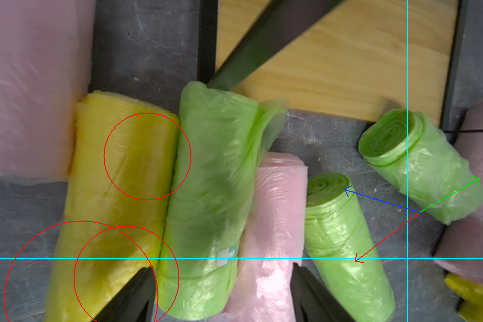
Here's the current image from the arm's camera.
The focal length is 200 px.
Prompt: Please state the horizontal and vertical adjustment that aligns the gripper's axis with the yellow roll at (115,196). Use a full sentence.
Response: The sideways and vertical offset from the gripper's axis to the yellow roll at (115,196) is 54 mm to the left and 30 mm up.

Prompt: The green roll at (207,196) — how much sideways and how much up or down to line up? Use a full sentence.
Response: Lining the jaws up with the green roll at (207,196) requires a translation of 7 mm to the left and 23 mm up.

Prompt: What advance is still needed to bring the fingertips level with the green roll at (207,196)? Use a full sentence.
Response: Depth-wise, along the approach, the green roll at (207,196) lies in front of the fingers by 33 mm.

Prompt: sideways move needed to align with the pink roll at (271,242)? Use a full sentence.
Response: The left/right displacement of the pink roll at (271,242) relative to the tool tip is 35 mm to the right.

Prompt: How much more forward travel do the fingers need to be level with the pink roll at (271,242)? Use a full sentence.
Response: For the fingertips to be even with the pink roll at (271,242), the arm must advance 37 mm.

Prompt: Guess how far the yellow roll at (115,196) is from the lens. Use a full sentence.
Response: The distance between the lens and the yellow roll at (115,196) is 102 mm.

